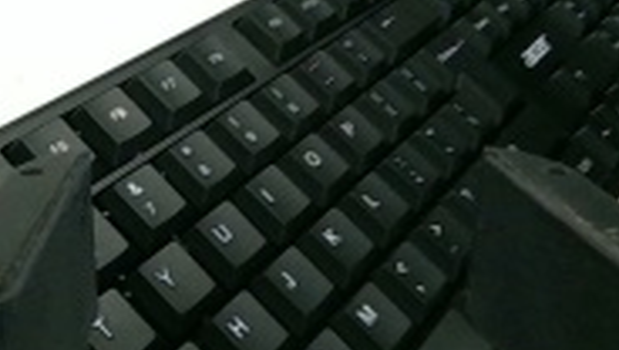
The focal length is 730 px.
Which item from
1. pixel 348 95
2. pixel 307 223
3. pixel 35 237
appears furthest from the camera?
pixel 348 95

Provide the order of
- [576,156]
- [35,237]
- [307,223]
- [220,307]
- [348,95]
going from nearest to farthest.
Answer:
[35,237]
[220,307]
[307,223]
[348,95]
[576,156]

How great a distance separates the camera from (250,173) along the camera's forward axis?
0.627 feet

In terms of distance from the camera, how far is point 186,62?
200 mm

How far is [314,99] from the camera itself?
0.695 ft

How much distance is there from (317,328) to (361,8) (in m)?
0.122

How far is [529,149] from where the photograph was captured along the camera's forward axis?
0.243m

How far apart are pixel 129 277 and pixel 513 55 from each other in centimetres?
17.7

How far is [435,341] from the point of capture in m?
0.183

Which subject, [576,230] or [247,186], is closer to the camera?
[576,230]

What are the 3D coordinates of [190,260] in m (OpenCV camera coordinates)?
(-0.027, 0.019, 0.164)

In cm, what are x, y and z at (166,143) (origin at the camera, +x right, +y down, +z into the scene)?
(-3.7, -0.8, 18.4)

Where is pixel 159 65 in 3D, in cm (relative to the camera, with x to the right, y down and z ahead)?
(-4.1, -2.9, 19.3)

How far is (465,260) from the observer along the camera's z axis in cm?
20.7

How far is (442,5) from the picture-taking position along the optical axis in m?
0.269

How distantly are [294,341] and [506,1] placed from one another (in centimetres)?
17.7

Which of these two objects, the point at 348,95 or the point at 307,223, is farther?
the point at 348,95

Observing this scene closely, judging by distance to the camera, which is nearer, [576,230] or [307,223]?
[576,230]

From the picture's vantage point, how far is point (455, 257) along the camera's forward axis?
202mm

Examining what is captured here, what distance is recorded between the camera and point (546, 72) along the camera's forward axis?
27.9 centimetres

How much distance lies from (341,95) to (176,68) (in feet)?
0.172

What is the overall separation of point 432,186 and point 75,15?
121 millimetres

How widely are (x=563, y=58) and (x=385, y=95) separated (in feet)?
0.323
